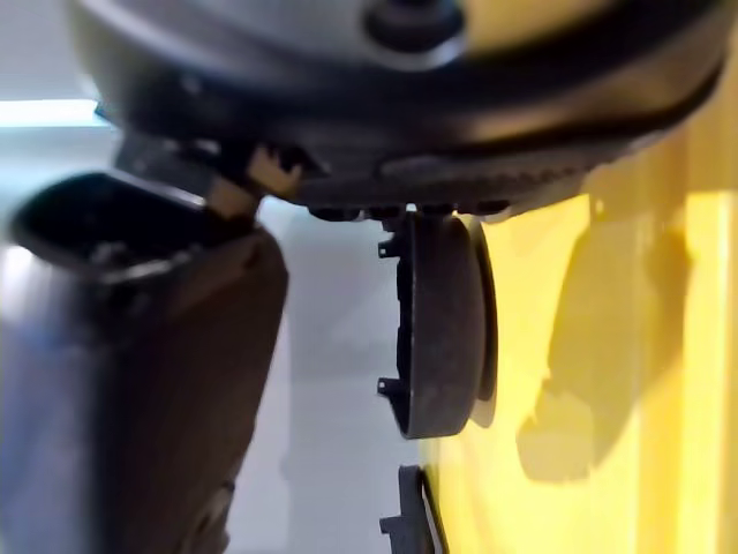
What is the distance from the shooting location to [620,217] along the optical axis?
10.0 centimetres

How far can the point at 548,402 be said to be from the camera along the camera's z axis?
0.146 metres

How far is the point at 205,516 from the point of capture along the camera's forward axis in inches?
2.86

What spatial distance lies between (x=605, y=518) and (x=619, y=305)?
0.229ft

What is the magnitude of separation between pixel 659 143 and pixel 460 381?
127 millimetres

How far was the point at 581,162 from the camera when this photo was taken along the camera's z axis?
61 mm

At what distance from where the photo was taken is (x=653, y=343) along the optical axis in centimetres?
9.2

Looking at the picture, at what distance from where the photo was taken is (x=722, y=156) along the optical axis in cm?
7.3

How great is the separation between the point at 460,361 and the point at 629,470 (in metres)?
0.080

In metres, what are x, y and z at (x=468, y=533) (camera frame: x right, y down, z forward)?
(0.063, 0.168, 0.236)

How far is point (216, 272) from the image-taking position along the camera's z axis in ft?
0.191

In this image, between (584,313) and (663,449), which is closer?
(663,449)

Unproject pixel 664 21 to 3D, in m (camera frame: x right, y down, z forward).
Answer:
(0.037, -0.033, 0.044)

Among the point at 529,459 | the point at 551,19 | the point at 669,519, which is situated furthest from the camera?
the point at 529,459

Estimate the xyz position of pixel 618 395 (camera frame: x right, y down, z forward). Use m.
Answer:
(0.073, 0.034, 0.106)

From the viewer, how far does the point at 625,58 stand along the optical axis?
4.6 cm

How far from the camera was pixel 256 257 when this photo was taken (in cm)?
6.7

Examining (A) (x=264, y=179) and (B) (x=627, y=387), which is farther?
(B) (x=627, y=387)

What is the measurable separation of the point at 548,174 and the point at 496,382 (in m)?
0.138

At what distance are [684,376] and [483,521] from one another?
17.2cm

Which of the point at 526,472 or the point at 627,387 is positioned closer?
the point at 627,387

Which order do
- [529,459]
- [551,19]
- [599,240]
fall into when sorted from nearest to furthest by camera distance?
[551,19], [599,240], [529,459]

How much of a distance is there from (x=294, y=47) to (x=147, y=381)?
50mm
